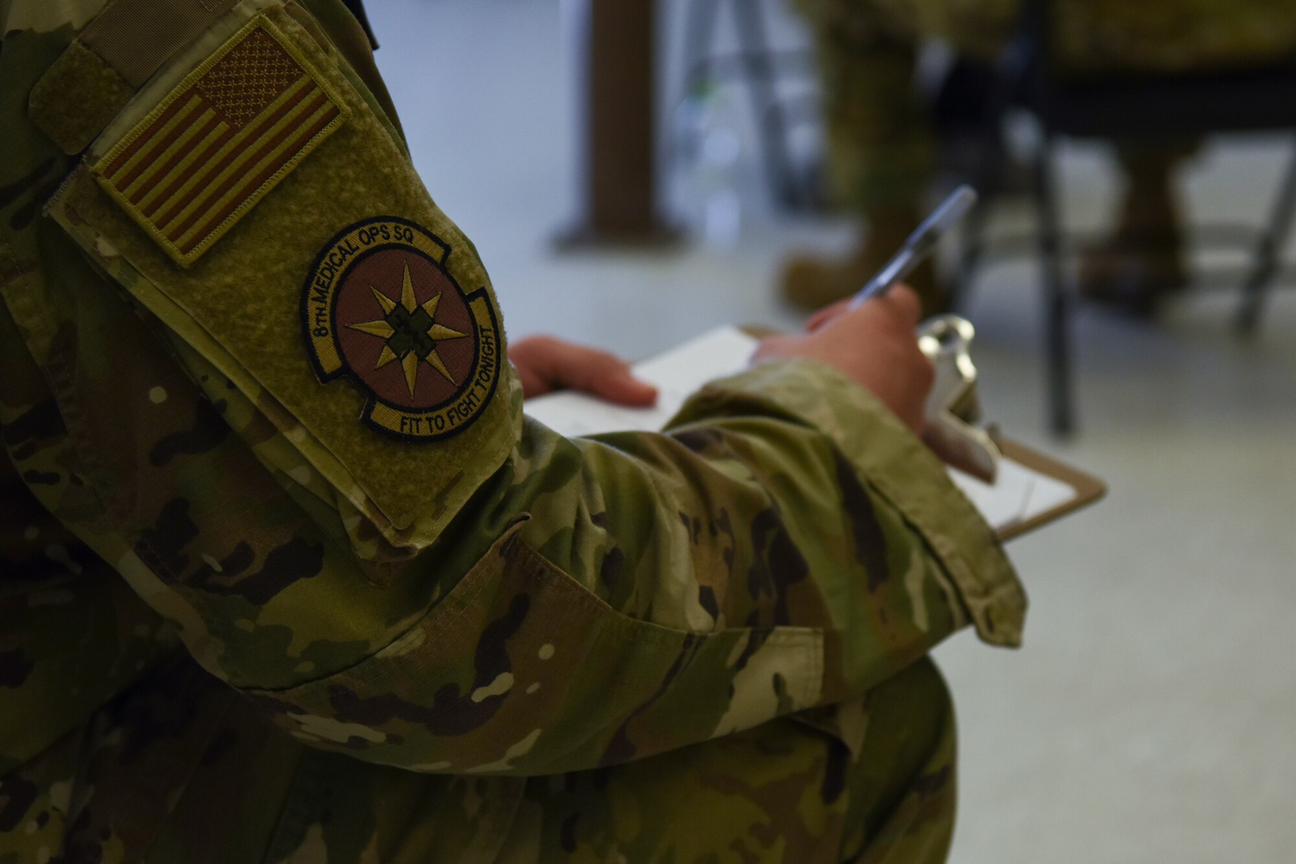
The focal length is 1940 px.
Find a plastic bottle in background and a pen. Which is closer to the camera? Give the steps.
Plastic bottle in background: at (710, 163), depth ≈ 244.1 cm
Pen: at (919, 244), depth ≈ 90.4 cm
Comparison: 90.4 < 244.1
Closer to the camera: pen
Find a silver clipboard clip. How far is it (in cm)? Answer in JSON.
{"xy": [955, 398], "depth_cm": 92.9}
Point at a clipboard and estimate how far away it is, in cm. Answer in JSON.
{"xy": [731, 353], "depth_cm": 101.3}
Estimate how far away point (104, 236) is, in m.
0.623
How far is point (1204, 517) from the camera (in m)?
1.510
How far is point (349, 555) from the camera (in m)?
0.665
